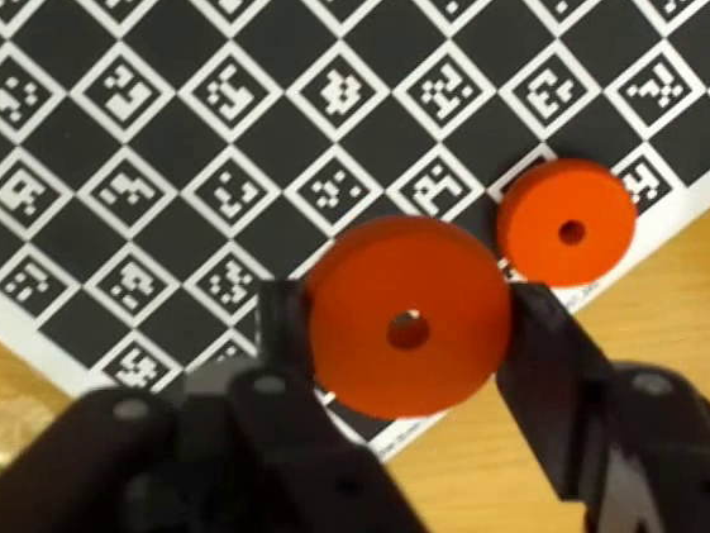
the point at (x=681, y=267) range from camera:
0.291 m.
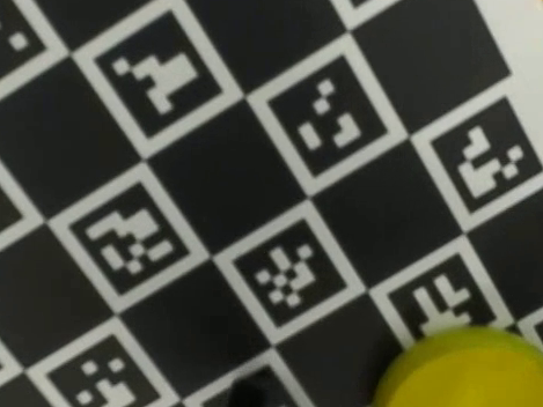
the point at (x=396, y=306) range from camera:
0.152 m.
